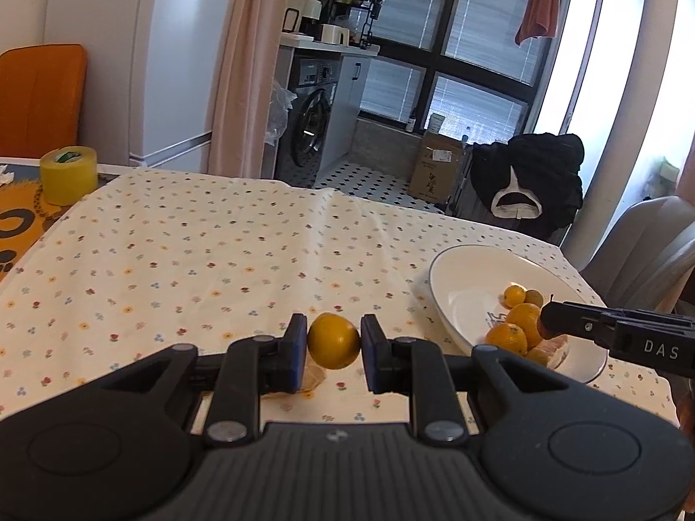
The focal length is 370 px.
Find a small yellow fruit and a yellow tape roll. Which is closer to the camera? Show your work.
Small yellow fruit: at (333, 337), depth: about 13.3 cm
Yellow tape roll: at (67, 168), depth: about 34.7 cm
Comparison: 13.3 < 34.7
Closer to the camera: small yellow fruit
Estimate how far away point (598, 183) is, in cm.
109.8
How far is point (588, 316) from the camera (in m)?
0.168
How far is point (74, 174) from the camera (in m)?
0.357
